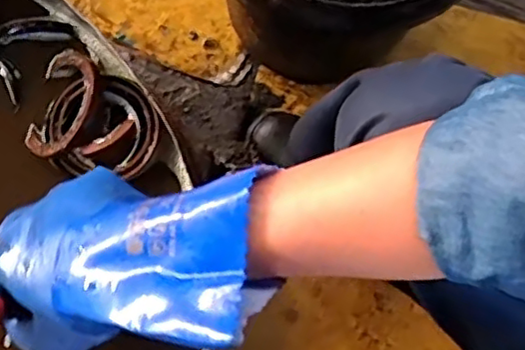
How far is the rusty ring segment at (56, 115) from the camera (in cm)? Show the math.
Edge pixels: (79, 51), (44, 159)
Physical size ≈ 9.0 cm
Size in pixels = √((79 − 44)² + (159 − 51)²) = 114 px
Focal length ≈ 650 px
Depth = focal length × physical size / size in pixels = 650 × 9.0 / 114 = 51.3 cm
